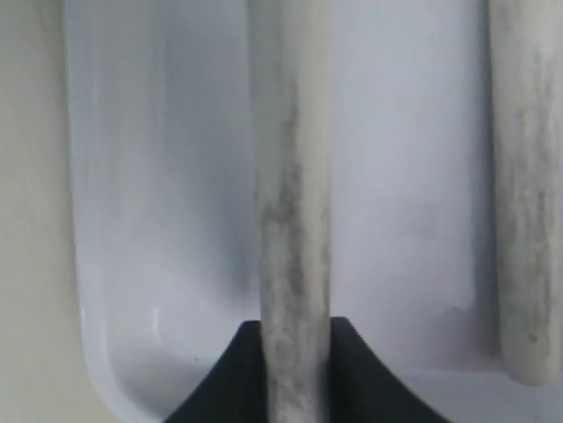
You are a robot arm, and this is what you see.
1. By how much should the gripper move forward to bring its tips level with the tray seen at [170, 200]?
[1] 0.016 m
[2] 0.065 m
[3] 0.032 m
[1]
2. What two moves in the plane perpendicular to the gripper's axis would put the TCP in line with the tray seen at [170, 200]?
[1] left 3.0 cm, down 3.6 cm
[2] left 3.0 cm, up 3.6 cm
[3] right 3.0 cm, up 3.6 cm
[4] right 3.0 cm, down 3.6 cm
[2]
